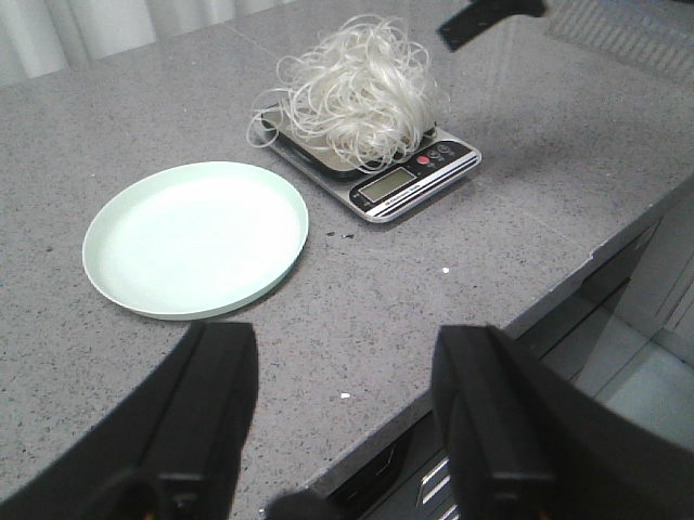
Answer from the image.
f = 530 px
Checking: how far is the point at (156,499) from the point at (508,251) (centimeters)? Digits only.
41.2
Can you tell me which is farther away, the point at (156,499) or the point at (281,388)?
point at (281,388)
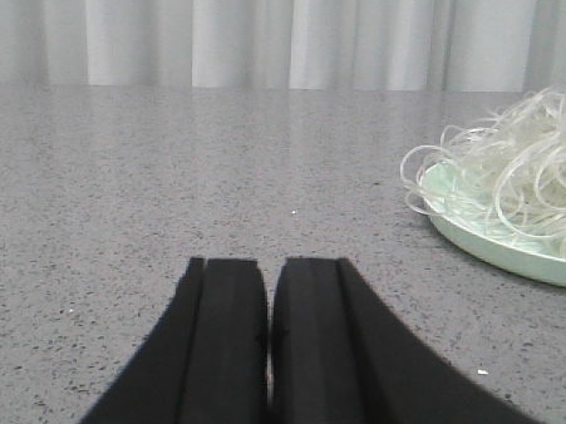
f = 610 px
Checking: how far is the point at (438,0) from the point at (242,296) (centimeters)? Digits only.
75.5
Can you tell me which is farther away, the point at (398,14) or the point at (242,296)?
point at (398,14)
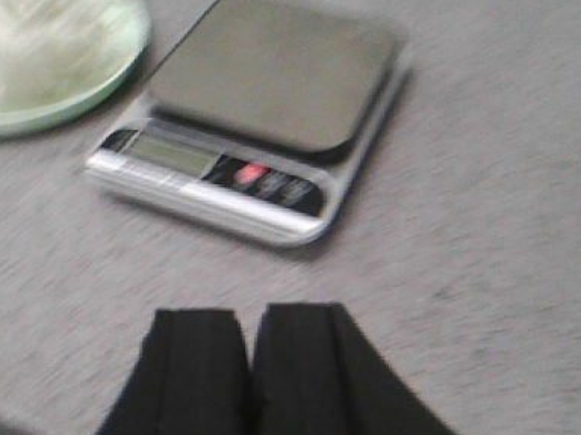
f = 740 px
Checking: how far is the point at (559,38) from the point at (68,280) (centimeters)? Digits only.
41.0
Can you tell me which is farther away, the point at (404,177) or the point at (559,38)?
point at (559,38)
